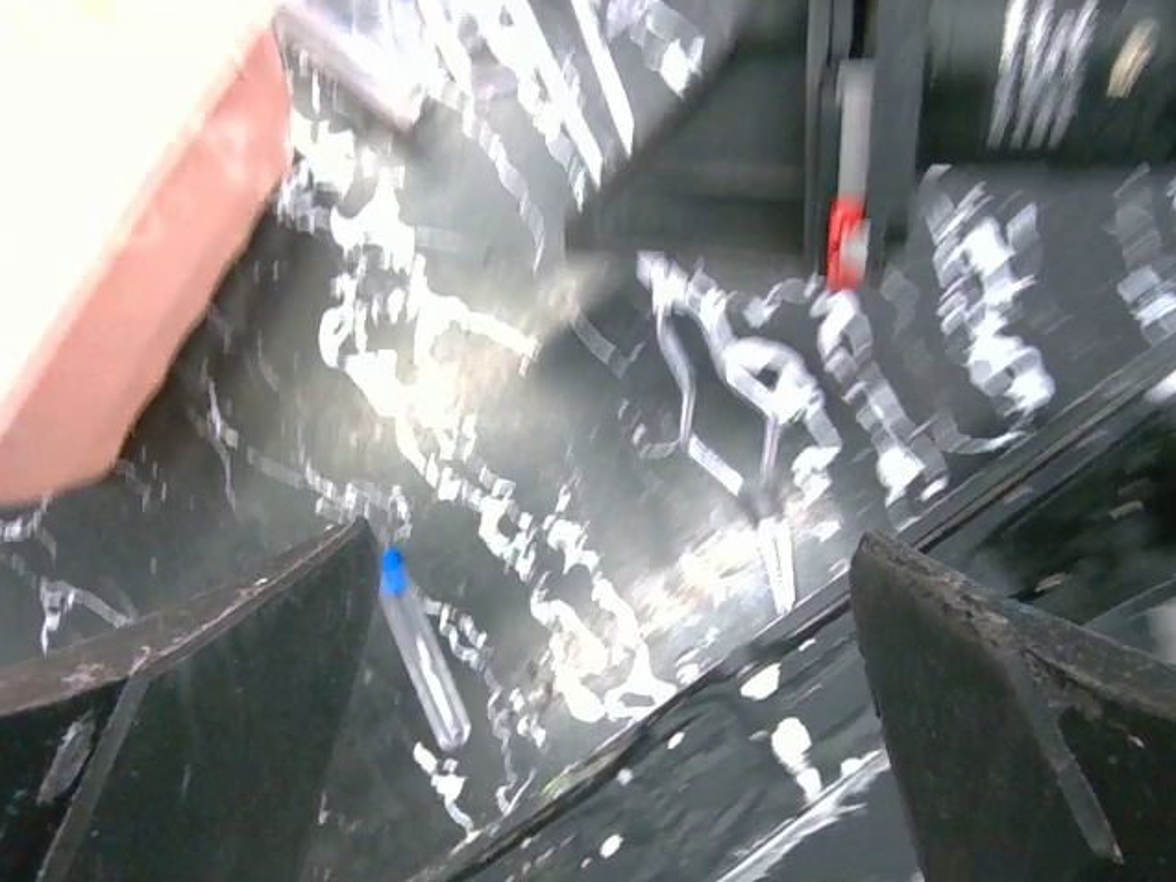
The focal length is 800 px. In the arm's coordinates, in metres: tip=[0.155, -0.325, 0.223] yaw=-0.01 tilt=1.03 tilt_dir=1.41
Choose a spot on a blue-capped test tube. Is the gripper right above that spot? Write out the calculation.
Blue-capped test tube: at (418, 646)
Where the gripper would land: (511, 552)
Error right in the image ≈ -0.037 m
Error up in the image ≈ -0.038 m
Image right, in the arm's axes = (cos(yaw), sin(yaw)) = (cos(-0.01), sin(-0.01)) = (1.000, -0.010)
Image up, in the arm's axes = (-sin(yaw), cos(yaw)) = (0.010, 1.000)
Move = error right × image right + error up × image up = -0.037 × (1.000, -0.010) + (-0.038) × (0.010, 1.000) = (-0.037, -0.038) m
Target = tip + move = (0.155, -0.325) + (-0.037, -0.038) = (0.118, -0.363) m
Distance to move = √((-0.037)² + (-0.038)²) = 0.053 m
Lined up (within 0.02 m)? 0.053 ≥ 0.02, so no
